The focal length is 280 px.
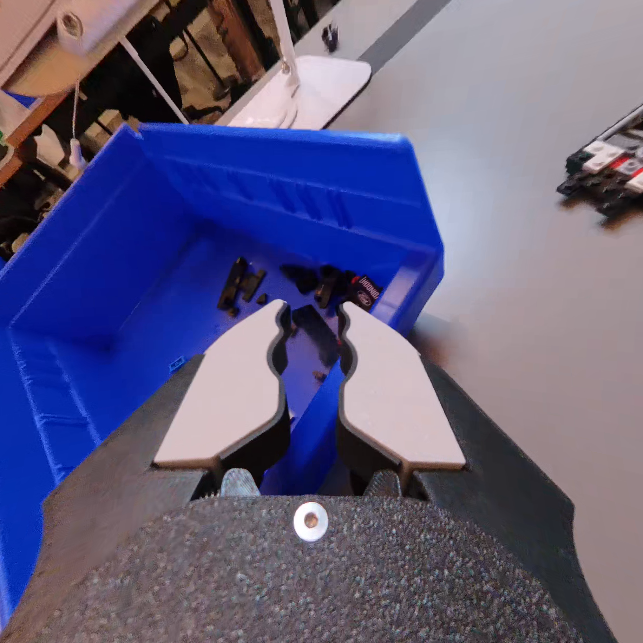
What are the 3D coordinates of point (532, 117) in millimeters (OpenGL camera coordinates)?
(150, 145, -207)

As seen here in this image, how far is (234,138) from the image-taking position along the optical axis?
0.163 meters

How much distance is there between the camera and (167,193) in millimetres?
291

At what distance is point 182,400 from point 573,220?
0.725 feet

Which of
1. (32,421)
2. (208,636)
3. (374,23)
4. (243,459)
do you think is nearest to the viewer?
(208,636)

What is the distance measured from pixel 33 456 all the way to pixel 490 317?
0.261 metres

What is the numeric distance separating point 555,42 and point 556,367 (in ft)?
0.848

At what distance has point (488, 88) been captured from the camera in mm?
235

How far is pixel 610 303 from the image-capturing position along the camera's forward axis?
146 mm

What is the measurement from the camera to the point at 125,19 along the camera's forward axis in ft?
0.676

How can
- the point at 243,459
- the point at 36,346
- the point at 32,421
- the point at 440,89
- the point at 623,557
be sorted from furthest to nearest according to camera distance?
the point at 440,89, the point at 36,346, the point at 32,421, the point at 623,557, the point at 243,459

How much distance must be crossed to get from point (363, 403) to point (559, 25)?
13.60 inches

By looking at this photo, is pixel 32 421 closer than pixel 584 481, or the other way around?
pixel 584 481

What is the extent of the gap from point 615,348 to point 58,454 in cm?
29.3

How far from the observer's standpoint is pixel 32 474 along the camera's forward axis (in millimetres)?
137

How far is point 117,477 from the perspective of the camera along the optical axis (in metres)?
0.057

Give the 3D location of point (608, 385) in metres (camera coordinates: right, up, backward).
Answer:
(0.133, -0.030, -0.133)

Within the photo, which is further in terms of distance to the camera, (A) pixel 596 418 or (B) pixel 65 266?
(B) pixel 65 266

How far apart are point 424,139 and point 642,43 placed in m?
0.139

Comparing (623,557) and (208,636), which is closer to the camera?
(208,636)

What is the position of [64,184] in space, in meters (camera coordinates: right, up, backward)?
(-1.309, 0.692, -1.430)

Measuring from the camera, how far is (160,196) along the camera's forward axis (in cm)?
28.7

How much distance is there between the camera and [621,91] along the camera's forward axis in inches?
7.40
